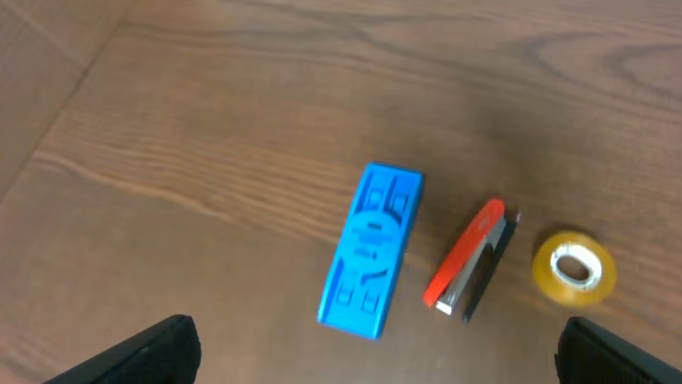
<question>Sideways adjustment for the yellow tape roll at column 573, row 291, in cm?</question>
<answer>right: 14.8</answer>
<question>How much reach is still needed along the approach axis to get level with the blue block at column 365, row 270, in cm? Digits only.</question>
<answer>18.8</answer>
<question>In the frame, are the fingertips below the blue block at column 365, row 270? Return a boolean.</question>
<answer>True</answer>
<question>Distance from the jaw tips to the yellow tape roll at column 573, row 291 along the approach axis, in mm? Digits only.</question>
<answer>159</answer>
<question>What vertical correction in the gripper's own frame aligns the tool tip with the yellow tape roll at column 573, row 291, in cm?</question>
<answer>down: 11.5</answer>
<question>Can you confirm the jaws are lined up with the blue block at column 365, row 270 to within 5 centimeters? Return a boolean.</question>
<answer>False</answer>
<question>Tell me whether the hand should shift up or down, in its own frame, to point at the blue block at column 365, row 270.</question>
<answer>down</answer>
